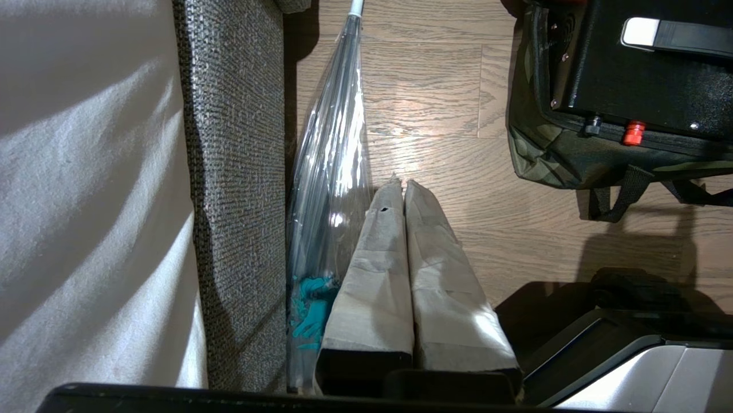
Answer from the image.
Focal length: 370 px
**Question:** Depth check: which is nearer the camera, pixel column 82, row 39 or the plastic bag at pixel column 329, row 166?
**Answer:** pixel column 82, row 39

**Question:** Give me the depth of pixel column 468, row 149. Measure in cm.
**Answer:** approx. 54.1 centimeters

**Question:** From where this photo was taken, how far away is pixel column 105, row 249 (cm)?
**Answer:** approx. 15.6 centimeters

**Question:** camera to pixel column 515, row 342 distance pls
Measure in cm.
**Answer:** approx. 58.0 centimeters

